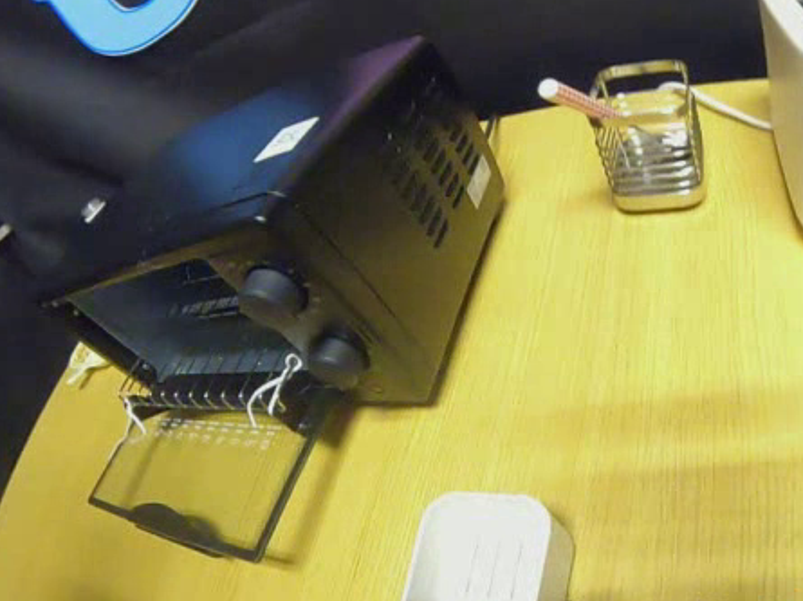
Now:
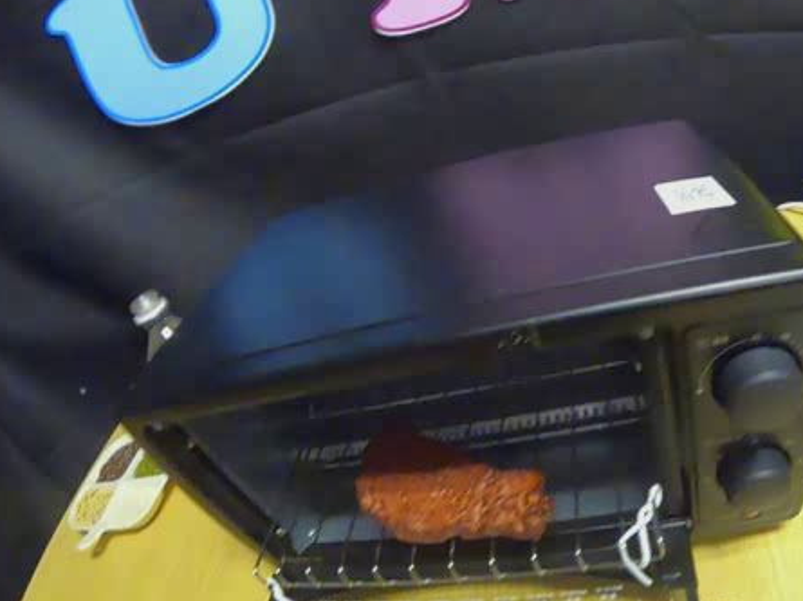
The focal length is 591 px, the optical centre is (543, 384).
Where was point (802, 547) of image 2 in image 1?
[426, 422]
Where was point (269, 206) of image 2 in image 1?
[230, 104]
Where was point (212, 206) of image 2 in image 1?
[187, 108]
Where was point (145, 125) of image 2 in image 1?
[122, 54]
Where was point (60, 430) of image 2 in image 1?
hidden
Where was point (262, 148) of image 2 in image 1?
[215, 61]
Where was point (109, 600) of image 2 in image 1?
[85, 419]
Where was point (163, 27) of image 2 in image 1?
out of view
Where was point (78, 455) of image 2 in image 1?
hidden
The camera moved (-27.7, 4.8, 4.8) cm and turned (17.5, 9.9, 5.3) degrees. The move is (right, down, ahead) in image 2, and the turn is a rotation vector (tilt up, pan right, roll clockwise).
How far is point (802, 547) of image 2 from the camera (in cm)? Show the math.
Same point in image 1: (426, 422)
Lens distortion: too large to triangulate
Depth ≈ 29.6 cm
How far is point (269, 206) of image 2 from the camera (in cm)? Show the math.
Same point in image 1: (230, 104)
Lens distortion: too large to triangulate
Depth ≈ 66.5 cm
